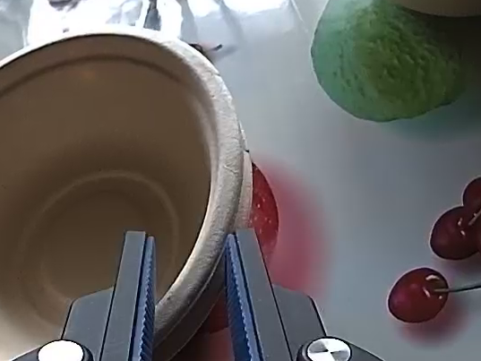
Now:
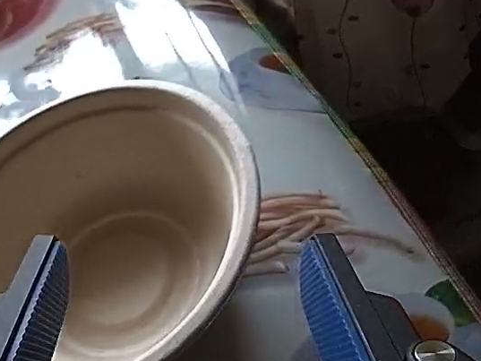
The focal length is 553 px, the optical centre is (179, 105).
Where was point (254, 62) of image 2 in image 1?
out of view
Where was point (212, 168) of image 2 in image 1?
out of view
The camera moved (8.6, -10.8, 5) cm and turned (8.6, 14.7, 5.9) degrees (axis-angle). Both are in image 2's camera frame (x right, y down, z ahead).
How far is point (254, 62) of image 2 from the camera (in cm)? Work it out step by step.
Match in image 1: out of view, so can't triangulate
Depth: about 28.9 cm
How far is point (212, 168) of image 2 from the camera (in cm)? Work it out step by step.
Match in image 1: out of view, so can't triangulate
Depth: about 19.3 cm
